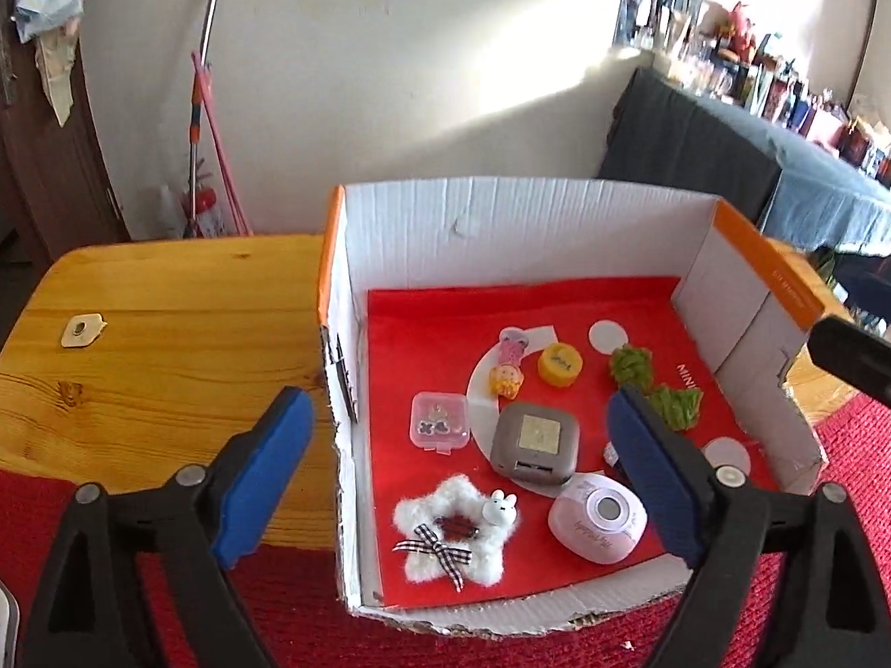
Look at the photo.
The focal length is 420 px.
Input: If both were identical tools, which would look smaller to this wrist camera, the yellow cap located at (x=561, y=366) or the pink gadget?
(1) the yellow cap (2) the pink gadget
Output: 1
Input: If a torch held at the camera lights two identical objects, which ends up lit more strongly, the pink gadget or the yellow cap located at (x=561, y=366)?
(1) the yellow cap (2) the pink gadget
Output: 2
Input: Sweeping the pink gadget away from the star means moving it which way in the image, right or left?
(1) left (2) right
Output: 2
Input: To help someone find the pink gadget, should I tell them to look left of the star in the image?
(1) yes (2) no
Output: 2
